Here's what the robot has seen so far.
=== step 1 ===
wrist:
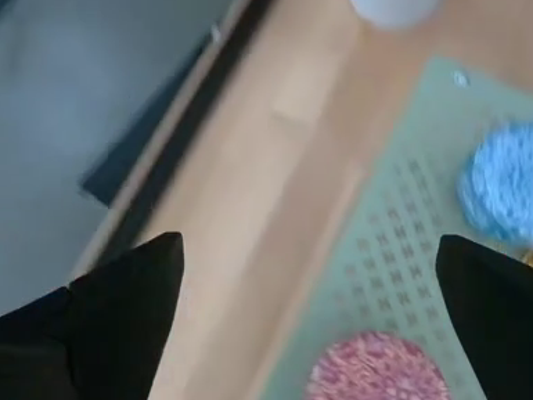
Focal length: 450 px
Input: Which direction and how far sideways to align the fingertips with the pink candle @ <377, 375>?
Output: right by 3.8 cm
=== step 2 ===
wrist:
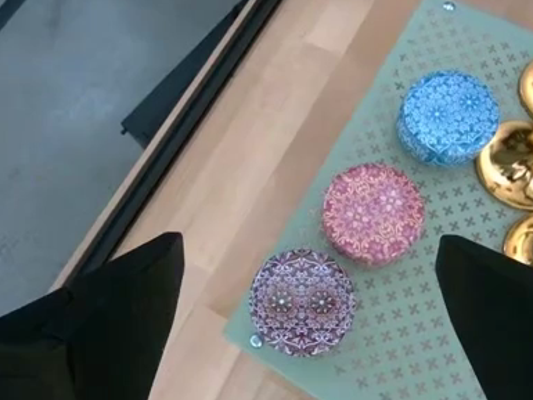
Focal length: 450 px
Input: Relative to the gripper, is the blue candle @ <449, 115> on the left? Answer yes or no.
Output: no
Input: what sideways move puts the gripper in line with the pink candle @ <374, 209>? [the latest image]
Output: right by 5.6 cm
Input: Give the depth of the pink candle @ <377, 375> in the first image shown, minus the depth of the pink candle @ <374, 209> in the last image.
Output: -8.2 cm
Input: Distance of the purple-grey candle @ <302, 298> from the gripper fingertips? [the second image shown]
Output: 16.5 cm
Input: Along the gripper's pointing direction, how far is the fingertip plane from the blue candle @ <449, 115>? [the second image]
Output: 19.5 cm
